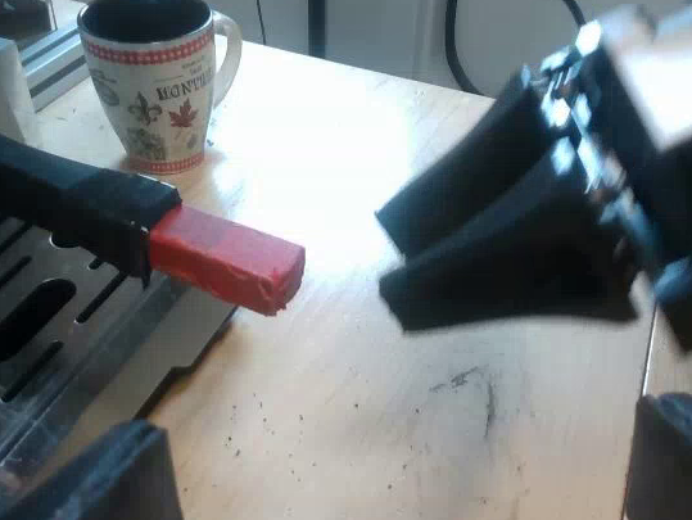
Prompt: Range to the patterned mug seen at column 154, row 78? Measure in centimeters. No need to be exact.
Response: About 48 centimeters from the camera.

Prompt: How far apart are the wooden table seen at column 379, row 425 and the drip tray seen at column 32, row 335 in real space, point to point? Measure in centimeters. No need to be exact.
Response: Just about 16 centimeters.

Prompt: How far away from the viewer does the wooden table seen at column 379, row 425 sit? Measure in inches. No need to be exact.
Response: Roughly 15 inches from the viewpoint.

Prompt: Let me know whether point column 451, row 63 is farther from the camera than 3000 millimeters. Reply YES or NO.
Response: NO

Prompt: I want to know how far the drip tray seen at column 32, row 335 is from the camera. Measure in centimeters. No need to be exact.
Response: I'd say 35 centimeters.

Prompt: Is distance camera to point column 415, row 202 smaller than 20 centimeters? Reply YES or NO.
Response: NO

